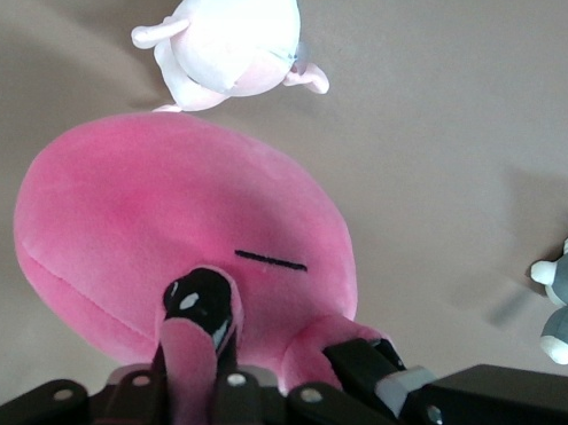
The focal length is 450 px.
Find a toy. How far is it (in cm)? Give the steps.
Pixel: (566, 276)
Opposite edges: (560, 258), (560, 363)
Size in pixels = 363 - 258 = 105 px
True size ≈ 16.7 cm
Depth = focal length × true size / size in pixels = 450 × 16.7 / 105 = 71.6 cm
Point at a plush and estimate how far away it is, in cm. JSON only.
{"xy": [227, 42], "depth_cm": 32.3}
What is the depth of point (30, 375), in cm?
59.9
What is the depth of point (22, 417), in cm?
10.2
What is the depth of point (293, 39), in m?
0.339
